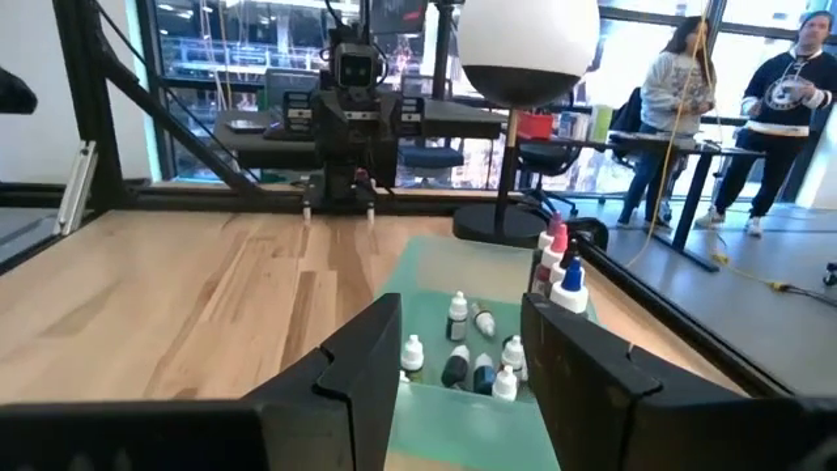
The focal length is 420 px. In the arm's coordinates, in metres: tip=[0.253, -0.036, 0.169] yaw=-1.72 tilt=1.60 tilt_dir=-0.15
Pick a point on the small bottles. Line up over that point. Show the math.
Small bottles: pixel (458, 312)
Where the gripper would land: below the picture
Gap right in the picture ≈ 0.035 m
Gap up in the picture ≈ 0.267 m
Picture right, in the arm's axes = (cos(yaw), sin(yaw)) = (cos(-1.72), sin(-1.72)) = (-0.149, -0.989)
Picture up, in the arm's axes = (-sin(yaw), cos(yaw)) = (0.989, -0.149)
Move = gap right × picture right + gap up × picture up = 0.035 × (-0.149, -0.989) + 0.267 × (0.989, -0.149) = (0.259, -0.074) m
New position = tip + move = (0.253, -0.036) + (0.259, -0.074) = (0.512, -0.110) m
Length of the move = √(0.259² + (-0.074)²) = 0.269 m
Lined up before moving (within 0.02 m)? 0.269 ≥ 0.02, so no
